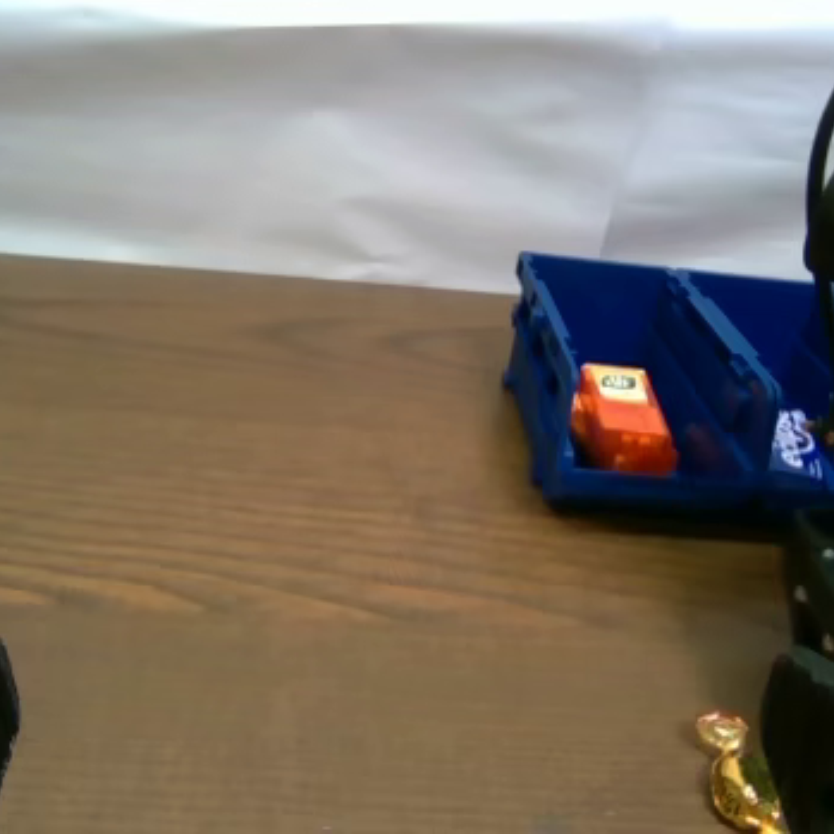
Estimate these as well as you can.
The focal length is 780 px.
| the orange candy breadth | 4.6 centimetres. |
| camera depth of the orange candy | 39.1 centimetres. |
